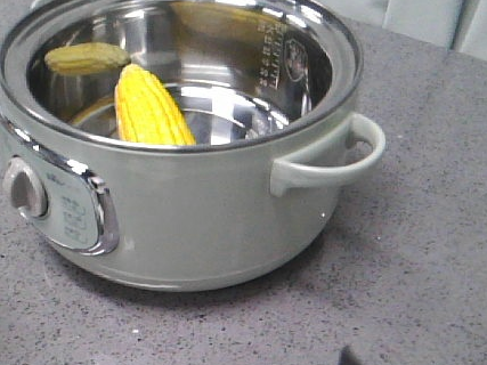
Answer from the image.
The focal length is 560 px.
Operator: Whats the length of the round knob
Measure in cm.
Robot: 3.8
Operator: Out of the round knob and the corn @ (86, 58), which one is the farther away?
Robot: corn
Operator: The round knob @ (23, 185) from the corn @ (86, 58), distance (cm)?
Robot: 14.7
Operator: Along the viewing direction, how far away is the pot (cm)?
Robot: 45.2
